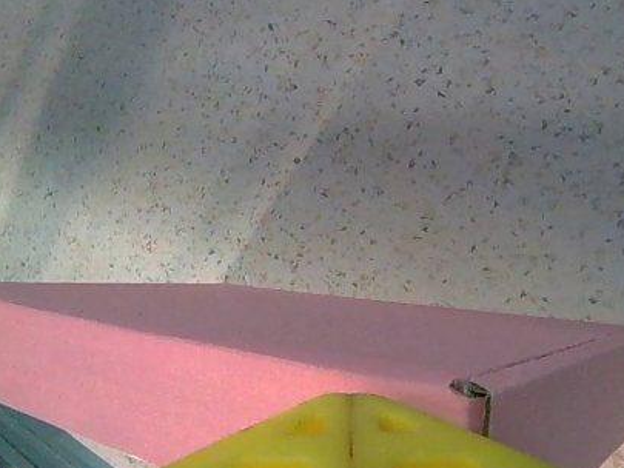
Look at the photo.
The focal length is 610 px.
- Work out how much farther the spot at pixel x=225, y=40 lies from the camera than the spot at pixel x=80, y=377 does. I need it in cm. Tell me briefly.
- Roughly 17.1 cm farther from the camera.
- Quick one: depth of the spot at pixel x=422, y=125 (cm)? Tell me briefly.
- 24.3 cm.
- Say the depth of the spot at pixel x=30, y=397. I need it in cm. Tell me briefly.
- 16.9 cm from the camera.
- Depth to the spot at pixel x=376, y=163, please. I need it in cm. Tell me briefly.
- Estimated at 25.6 cm.
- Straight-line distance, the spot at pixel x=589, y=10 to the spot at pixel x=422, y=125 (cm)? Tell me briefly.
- Looks like 7.4 cm.
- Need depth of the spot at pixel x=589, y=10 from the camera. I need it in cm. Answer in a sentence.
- Its depth is about 20.3 cm.
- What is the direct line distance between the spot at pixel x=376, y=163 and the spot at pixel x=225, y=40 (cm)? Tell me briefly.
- Roughly 12.6 cm.
